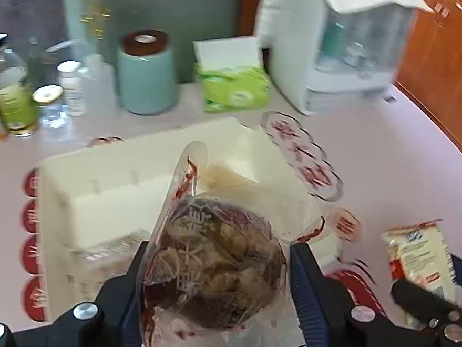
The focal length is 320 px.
Standing equally far from each, which of the teal canister or the white dispenser would call for the shorter focal length to fill the shot?
The white dispenser
After setting the jaws for the white dispenser and then reaching for the teal canister, is the jaw gap too wide or too narrow?
Too wide
If the camera image were flipped horizontally, on which side of the white dispenser would the green tissue pack appear, left or right?
Right
To crop this photo so the teal canister is cut out but the white dispenser stays in, which side should be trimmed: right or left?
Left
With zero at the image's left edge, would a horizontal ruler reading at the green tissue pack exceed one at the teal canister?
Yes
